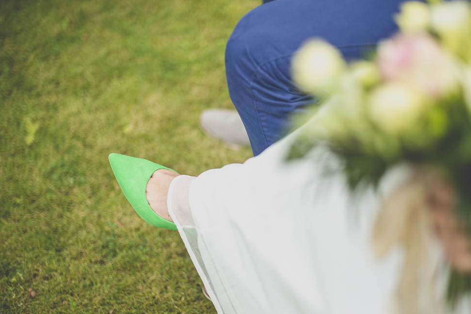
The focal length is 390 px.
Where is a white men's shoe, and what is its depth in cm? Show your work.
Location: (224, 127)
Endpoints: (201, 113), (250, 144)
Size in pixels = √((250 - 201)² + (144 - 113)²) = 58 px
Real size ≈ 11.9 cm
Distance from the camera = focal length · real size / size in pixels = 390 · 11.9 / 58 = 80.0 cm
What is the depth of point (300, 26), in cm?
45.3
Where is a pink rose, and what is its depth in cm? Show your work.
Location: (418, 64)
Endpoints: (378, 46), (457, 81)
Size in pixels = √((457 - 378)² + (81 - 46)²) = 86 px
Real size ≈ 6.4 cm
Distance from the camera = focal length · real size / size in pixels = 390 · 6.4 / 86 = 29.0 cm
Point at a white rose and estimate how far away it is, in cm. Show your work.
Location: (318, 67)
Endpoints: (316, 38), (319, 94)
Size in pixels = √((319 - 316)² + (94 - 38)²) = 56 px
Real size ≈ 4.6 cm
Distance from the camera = focal length · real size / size in pixels = 390 · 4.6 / 56 = 32.0 cm
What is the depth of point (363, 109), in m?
0.302
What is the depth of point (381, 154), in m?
0.301
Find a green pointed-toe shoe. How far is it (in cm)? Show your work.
Location: (137, 186)
Endpoints: (121, 154), (160, 227)
Size in pixels = √((160 - 121)² + (227 - 154)²) = 83 px
Real size ≈ 13.0 cm
Distance from the camera = focal length · real size / size in pixels = 390 · 13.0 / 83 = 61.1 cm
